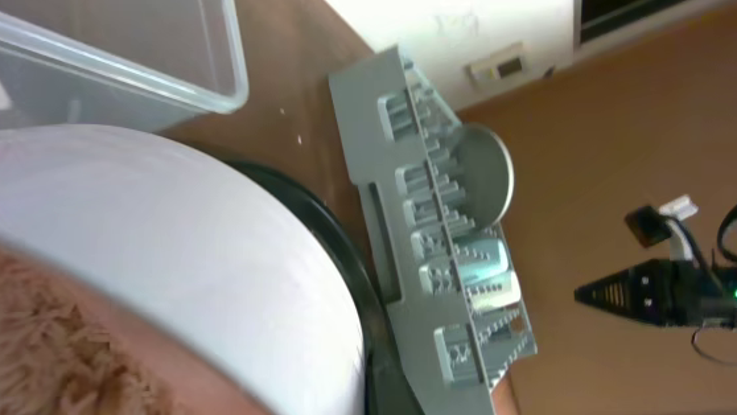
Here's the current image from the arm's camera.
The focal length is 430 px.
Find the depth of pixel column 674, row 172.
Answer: About 93.5 cm
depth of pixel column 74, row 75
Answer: About 14.4 cm
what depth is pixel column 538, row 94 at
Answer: About 107.0 cm
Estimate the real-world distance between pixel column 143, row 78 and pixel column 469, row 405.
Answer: About 42.3 cm
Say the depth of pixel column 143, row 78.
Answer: About 15.7 cm
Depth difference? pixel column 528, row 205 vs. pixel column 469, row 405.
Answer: About 61.3 cm
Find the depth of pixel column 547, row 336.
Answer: About 101.2 cm
